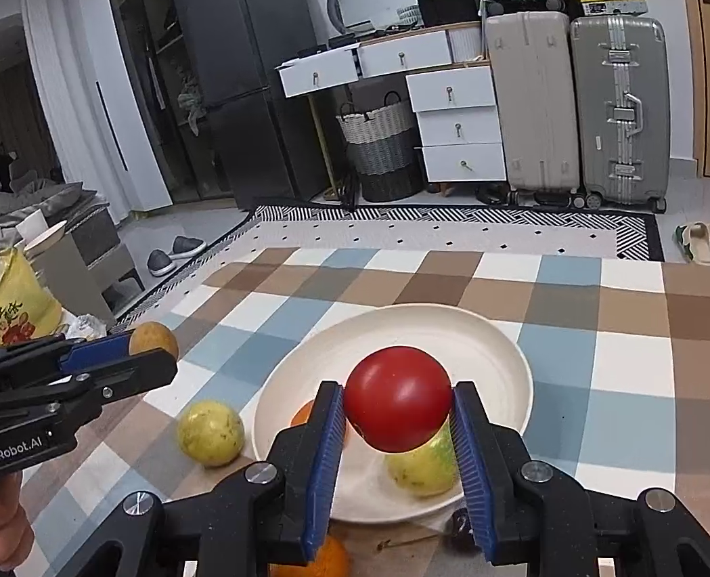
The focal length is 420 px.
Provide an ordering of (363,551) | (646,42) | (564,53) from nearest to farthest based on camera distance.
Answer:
(363,551) → (646,42) → (564,53)

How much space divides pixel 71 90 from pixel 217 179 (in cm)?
178.3

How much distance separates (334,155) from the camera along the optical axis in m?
2.08

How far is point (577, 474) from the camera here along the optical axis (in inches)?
8.12

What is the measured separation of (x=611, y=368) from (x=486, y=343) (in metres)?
0.10

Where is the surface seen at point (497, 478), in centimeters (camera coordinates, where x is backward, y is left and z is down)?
(-7.2, -2.7, 3.7)

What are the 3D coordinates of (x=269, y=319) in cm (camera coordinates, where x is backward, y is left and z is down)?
(-45.0, 9.5, 3.3)

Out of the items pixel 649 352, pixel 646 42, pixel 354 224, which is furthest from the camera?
pixel 354 224

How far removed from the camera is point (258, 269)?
567 mm

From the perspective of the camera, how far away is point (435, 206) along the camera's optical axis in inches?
68.38

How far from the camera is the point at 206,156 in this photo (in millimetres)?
2459

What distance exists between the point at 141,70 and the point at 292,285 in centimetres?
270.9

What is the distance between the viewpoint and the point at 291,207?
7.118 feet

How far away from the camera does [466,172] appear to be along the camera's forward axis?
5.353ft

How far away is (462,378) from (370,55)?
1579 millimetres

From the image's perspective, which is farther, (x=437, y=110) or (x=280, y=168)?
(x=280, y=168)

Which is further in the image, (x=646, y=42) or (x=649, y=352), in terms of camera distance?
(x=646, y=42)

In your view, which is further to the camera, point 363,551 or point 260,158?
point 260,158

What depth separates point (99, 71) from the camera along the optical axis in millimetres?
2443

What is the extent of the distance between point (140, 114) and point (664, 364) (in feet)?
10.41

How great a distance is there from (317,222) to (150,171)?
177.1 cm

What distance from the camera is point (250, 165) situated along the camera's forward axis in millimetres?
2187

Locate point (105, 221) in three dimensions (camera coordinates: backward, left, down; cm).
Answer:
(-163.5, 114.9, -30.4)
